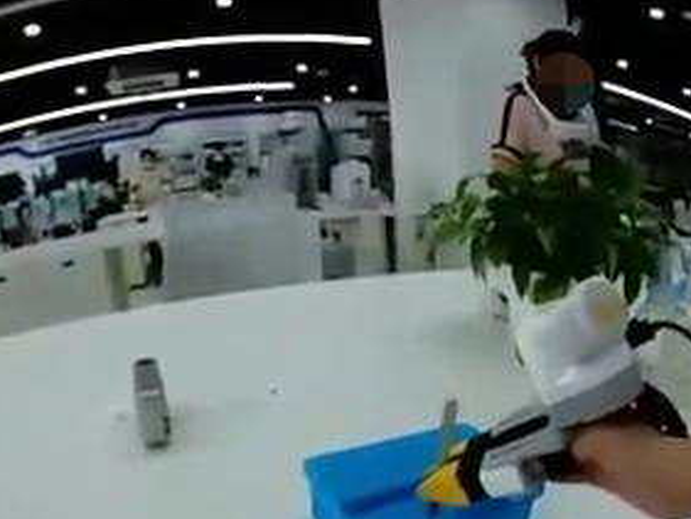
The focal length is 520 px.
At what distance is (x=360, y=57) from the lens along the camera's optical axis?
5.630m

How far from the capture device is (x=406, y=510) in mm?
406

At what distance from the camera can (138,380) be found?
54.3 cm

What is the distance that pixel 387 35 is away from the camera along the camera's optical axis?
389.7cm

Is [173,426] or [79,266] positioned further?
[79,266]

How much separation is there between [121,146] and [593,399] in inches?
215.86

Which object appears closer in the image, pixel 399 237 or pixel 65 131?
pixel 399 237

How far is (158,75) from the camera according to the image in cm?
518.8

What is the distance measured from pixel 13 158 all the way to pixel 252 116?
261.5 centimetres

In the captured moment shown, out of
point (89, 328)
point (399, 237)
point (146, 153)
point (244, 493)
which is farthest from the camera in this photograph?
point (146, 153)

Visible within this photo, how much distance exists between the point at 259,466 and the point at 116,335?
0.569 metres

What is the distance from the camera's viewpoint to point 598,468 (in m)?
0.275

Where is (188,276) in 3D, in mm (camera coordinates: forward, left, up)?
(1711, 526, -48)

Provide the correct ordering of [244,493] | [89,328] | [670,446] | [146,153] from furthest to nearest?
[146,153] → [89,328] → [244,493] → [670,446]

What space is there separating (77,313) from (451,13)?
9.450 ft

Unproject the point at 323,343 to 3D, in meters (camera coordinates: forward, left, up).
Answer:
(0.827, 0.035, -0.134)

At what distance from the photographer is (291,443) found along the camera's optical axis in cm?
52.4

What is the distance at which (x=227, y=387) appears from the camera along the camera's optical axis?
26.43 inches

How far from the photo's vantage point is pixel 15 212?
4567 millimetres

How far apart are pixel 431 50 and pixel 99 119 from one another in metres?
3.564

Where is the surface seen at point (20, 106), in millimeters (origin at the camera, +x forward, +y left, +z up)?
(4858, 3388, 1974)

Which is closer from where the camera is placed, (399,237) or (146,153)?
(399,237)

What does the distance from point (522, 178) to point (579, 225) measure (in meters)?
0.123
